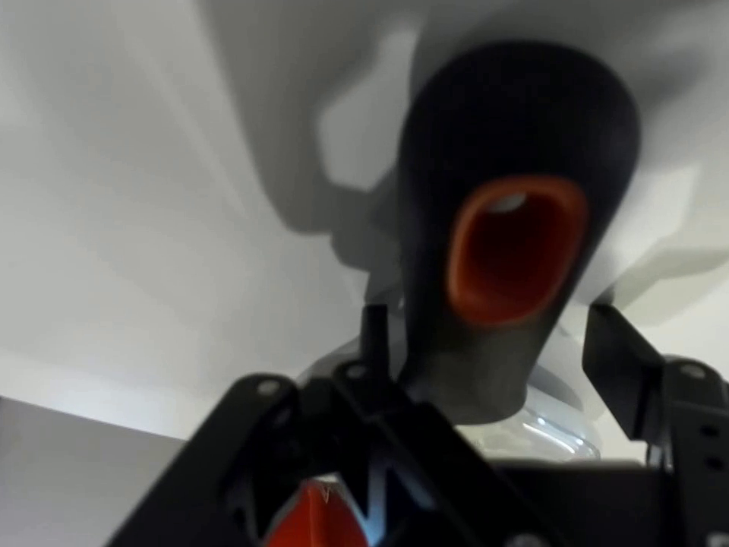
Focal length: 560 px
How far does point 610,363 lie from the point of view of this shot? Tell me briefly.

About 0.145 m from the camera.

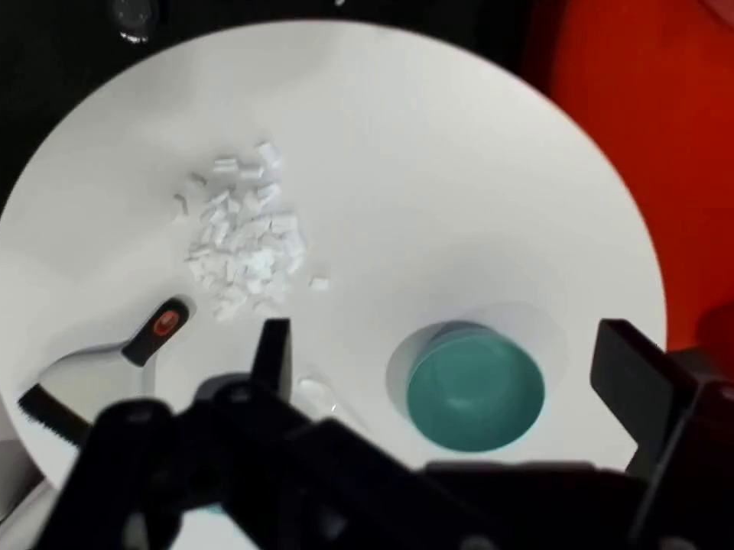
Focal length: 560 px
How far does the table at pixel 438,160 lie from the point of view of this shot? Tell me briefly.

About 0.659 m from the camera.

